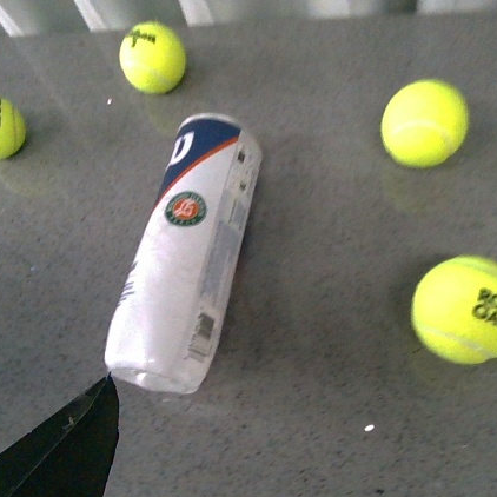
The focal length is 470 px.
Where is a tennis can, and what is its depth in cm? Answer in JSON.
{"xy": [191, 257], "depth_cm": 32.0}
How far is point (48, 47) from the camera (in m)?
0.628
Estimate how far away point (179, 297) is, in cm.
30.6
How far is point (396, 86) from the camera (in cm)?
46.0
